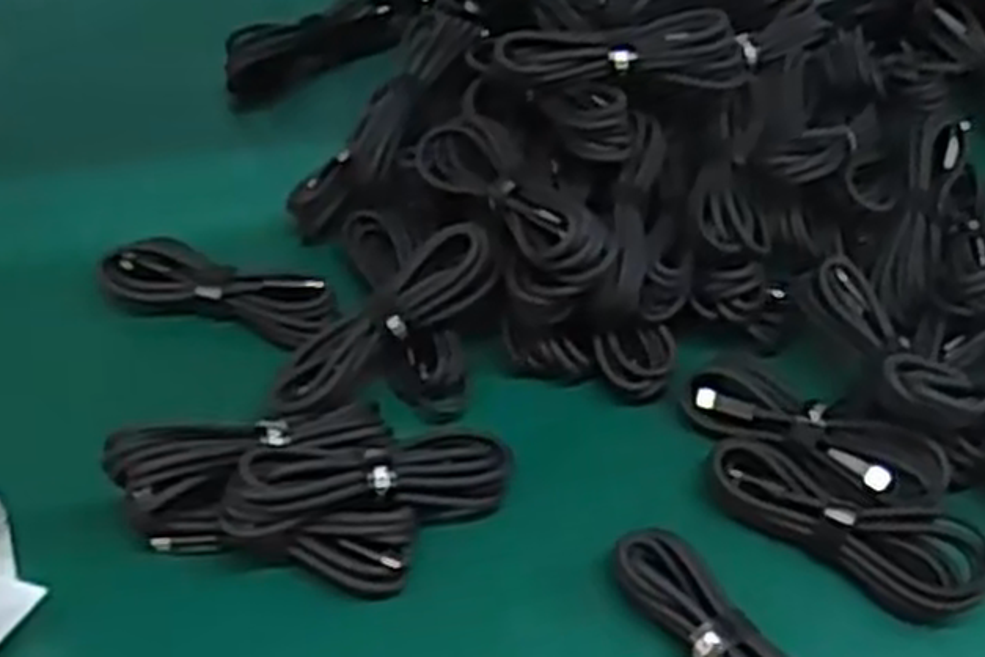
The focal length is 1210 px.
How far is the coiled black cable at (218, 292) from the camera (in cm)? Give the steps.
Edges: (100, 262), (338, 317)
Physical span ≈ 10.9 cm
Span in pixels = sqrt((338 - 100)^2 + (317 - 262)^2) = 244 px
Depth = focal length * physical span / span in pixels = 1210 * 10.9 / 244 = 54.1 cm
